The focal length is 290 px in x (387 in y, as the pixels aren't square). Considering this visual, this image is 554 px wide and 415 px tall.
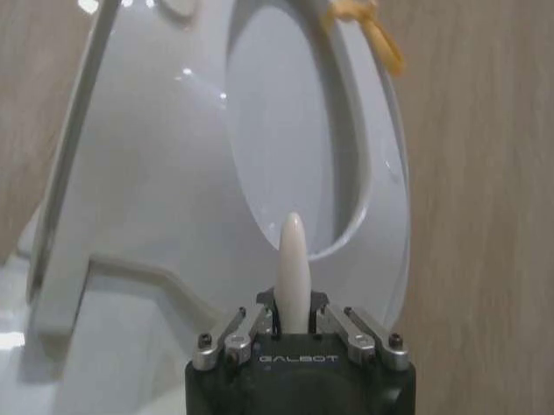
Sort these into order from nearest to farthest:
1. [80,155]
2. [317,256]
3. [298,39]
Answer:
[80,155]
[317,256]
[298,39]

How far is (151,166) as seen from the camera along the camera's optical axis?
21.4 centimetres

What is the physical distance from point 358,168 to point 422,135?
387mm

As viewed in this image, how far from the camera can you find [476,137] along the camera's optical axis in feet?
1.872

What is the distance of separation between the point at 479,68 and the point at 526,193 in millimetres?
237

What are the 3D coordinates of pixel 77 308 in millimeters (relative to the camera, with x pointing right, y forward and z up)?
(-145, 209, -55)

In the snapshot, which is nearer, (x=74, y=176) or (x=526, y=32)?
(x=74, y=176)

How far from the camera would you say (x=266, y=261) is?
273mm

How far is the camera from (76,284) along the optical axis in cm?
20.4

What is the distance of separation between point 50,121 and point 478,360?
0.776 m

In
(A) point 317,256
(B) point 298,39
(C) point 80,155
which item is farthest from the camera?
(B) point 298,39

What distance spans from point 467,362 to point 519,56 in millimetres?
448

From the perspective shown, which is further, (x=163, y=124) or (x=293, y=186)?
(x=293, y=186)

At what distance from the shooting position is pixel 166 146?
21.8cm

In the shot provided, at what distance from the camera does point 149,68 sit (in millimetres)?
210

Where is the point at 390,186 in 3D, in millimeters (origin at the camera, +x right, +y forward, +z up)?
(149, 375, 21)

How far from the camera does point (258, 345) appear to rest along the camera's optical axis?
0.421ft

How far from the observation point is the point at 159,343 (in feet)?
0.803

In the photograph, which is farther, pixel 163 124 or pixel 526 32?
pixel 526 32

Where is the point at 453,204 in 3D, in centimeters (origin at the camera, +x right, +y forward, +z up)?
(36.0, 57.5, 0.5)

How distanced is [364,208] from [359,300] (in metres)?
0.085

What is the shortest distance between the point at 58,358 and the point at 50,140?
1.192ft

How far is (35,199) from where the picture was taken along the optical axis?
45.4 cm
